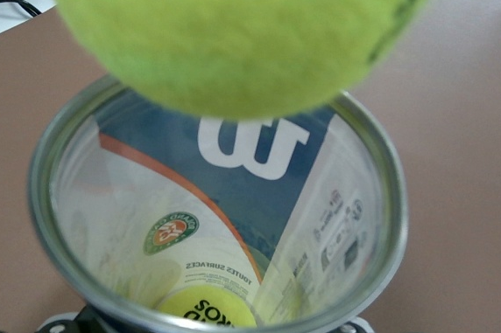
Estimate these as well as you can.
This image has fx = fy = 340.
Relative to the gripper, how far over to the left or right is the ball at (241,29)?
1.2 cm right.
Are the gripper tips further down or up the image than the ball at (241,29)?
Down.
